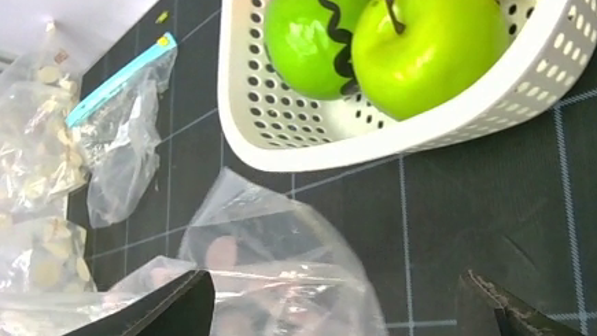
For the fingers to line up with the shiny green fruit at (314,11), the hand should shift 1.4 centimetres to the left.
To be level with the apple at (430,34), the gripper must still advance 14.4 centimetres.
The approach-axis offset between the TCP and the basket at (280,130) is 18.8 centimetres.
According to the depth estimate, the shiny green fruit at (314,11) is 30.4 centimetres from the camera.
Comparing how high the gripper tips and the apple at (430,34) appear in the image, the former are lower.
